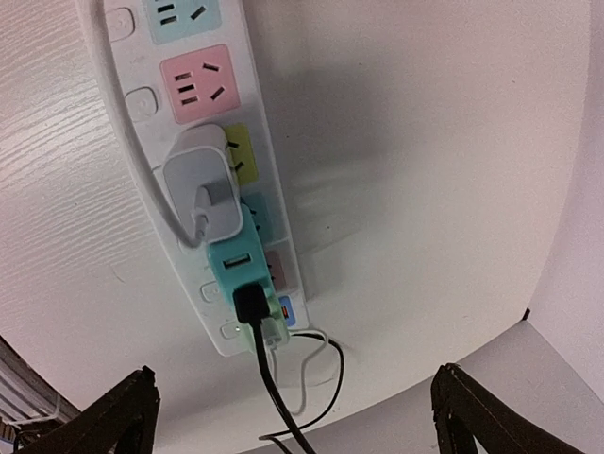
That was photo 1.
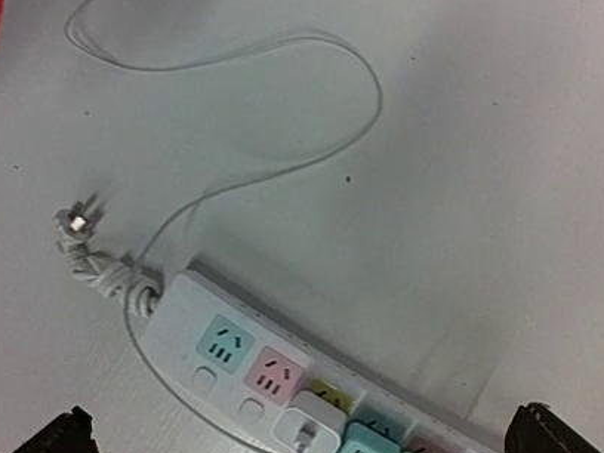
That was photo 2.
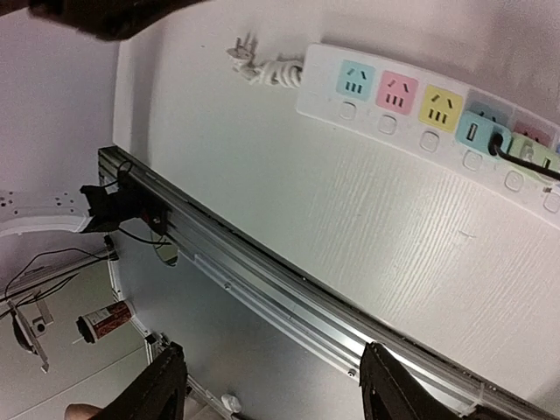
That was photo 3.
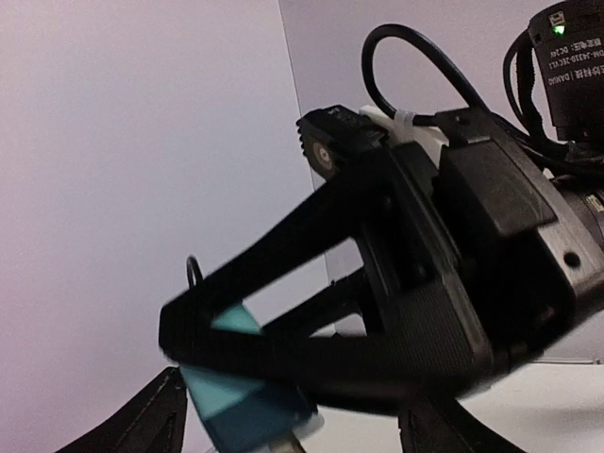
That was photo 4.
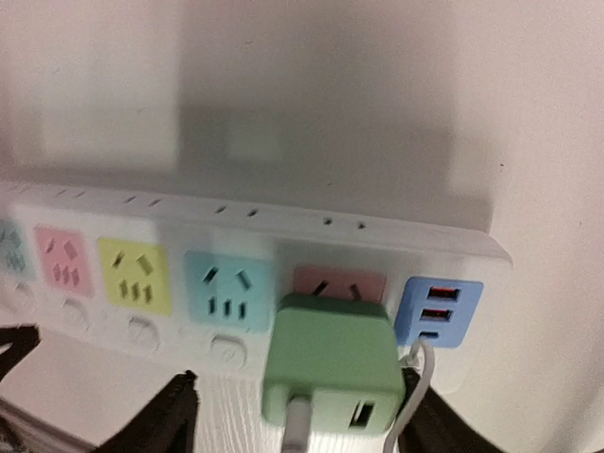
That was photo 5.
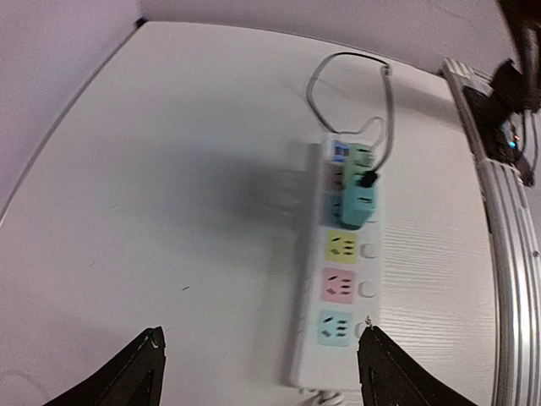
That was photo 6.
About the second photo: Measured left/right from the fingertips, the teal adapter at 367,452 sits 43 millimetres right.
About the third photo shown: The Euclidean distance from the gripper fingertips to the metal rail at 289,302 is 333 millimetres.
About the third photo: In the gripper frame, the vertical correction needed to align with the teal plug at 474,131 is 61 millimetres up.
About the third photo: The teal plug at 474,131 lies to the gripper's right.
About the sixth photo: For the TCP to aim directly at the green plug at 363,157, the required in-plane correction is 105 millimetres right and 4 millimetres up.
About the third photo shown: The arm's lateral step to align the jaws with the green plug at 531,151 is 173 millimetres right.
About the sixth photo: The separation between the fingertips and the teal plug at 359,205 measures 199 millimetres.
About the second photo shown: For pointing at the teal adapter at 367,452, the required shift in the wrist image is down.
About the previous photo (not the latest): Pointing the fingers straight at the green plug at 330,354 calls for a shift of 11 millimetres right and 14 millimetres up.
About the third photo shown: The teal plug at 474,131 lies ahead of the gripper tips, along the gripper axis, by 117 millimetres.
